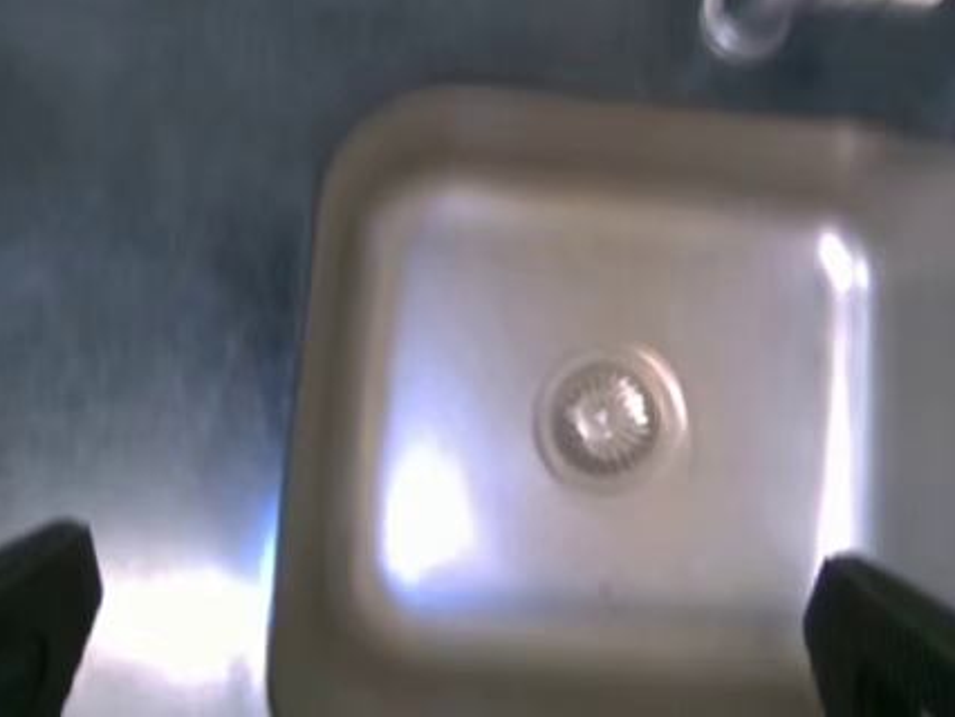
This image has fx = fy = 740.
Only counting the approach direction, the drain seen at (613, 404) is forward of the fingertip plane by 25 cm.
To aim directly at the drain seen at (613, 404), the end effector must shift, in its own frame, down.
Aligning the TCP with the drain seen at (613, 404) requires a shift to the right.
